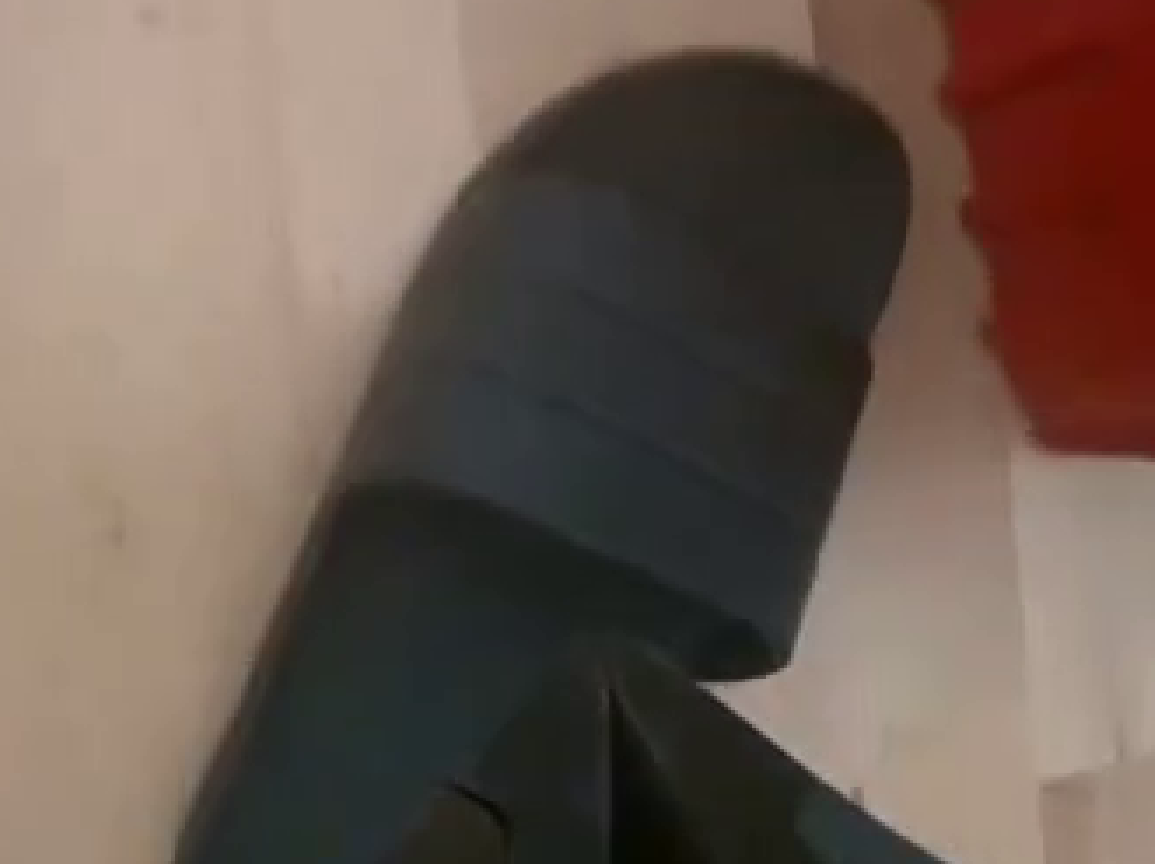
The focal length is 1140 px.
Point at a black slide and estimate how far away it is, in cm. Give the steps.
Location: (589, 477)
Opposite edges: (347, 444), (797, 629)
Size in the image = sqrt((797 - 347)^2 + (629 - 444)^2) = 487 px
Actual size ≈ 9.9 cm
Distance = focal length * actual size / size in the image = 1140 * 9.9 / 487 = 23.2 cm
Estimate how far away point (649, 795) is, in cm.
8.5
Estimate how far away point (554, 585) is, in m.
0.22
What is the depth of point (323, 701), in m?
0.23
